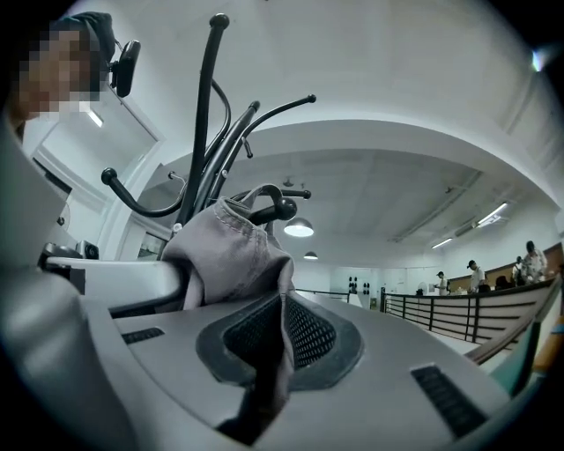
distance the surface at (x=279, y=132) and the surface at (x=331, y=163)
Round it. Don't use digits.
One hundred eighty-six centimetres
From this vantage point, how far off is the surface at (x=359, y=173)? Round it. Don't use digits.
Two hundred thirty-one centimetres
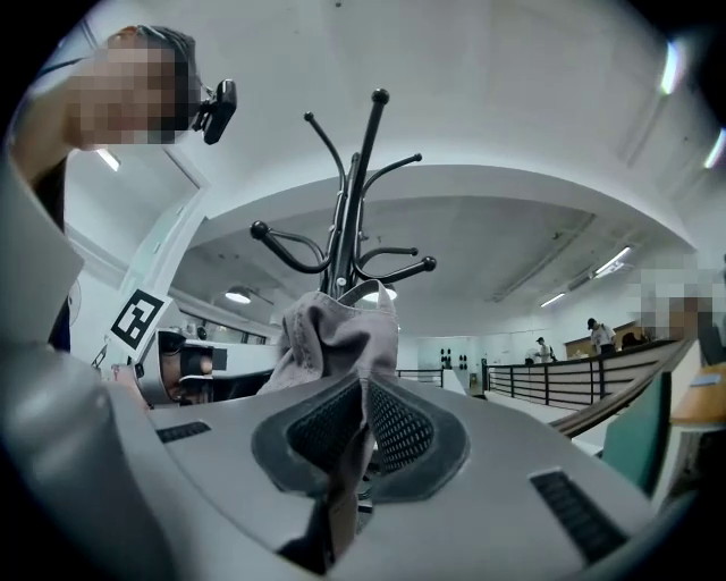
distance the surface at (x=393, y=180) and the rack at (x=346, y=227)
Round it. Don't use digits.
Seventy-seven centimetres
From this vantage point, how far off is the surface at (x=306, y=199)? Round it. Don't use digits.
Ninety-three centimetres
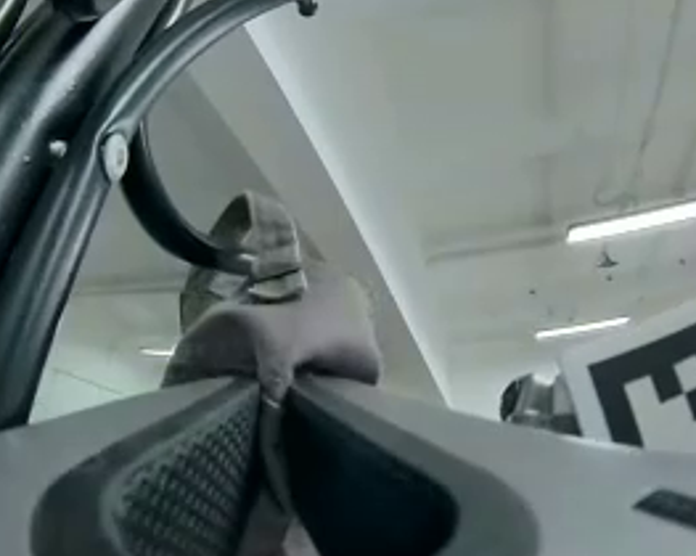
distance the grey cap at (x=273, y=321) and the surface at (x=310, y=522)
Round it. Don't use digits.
Six centimetres
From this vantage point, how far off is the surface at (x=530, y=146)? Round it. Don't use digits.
Two hundred ninety centimetres
